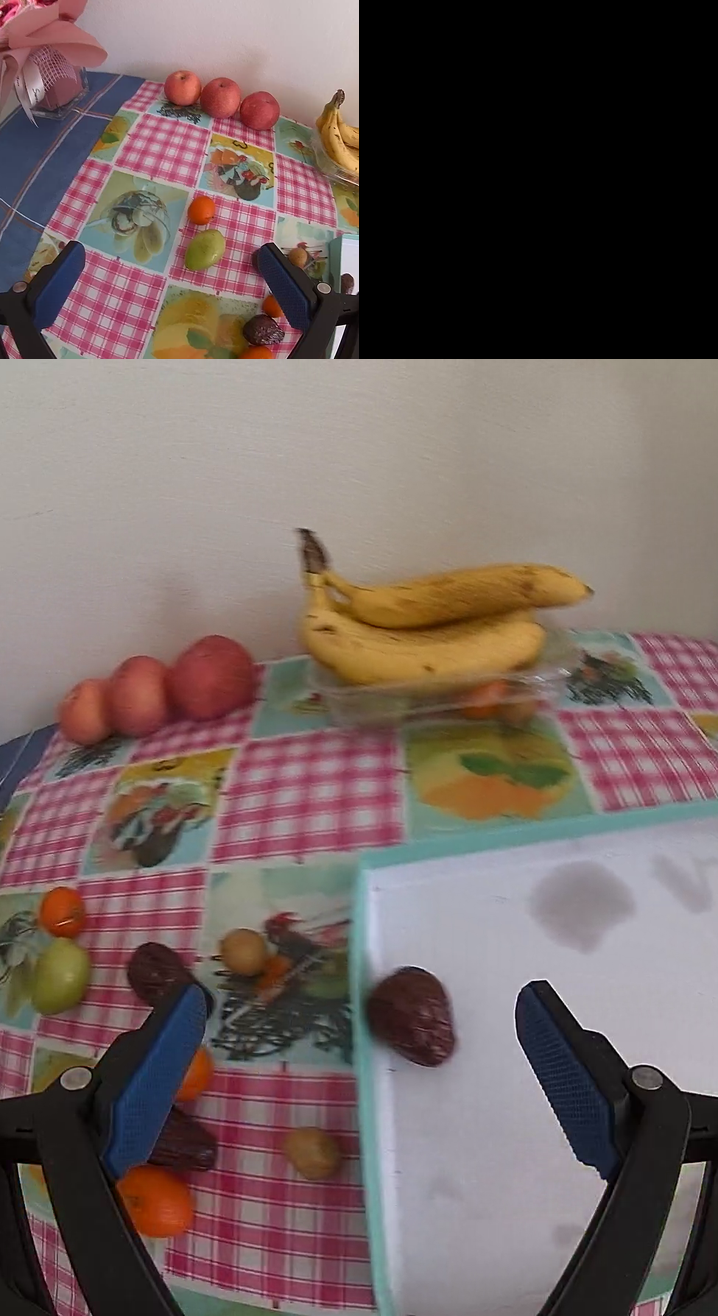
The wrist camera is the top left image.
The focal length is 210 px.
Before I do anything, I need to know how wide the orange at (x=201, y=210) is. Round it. Something like 3cm.
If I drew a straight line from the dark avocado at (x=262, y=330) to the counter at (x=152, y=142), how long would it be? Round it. My estimate is 29cm.
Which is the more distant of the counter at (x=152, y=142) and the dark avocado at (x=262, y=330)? The counter.
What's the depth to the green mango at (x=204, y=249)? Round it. Roughly 21cm.
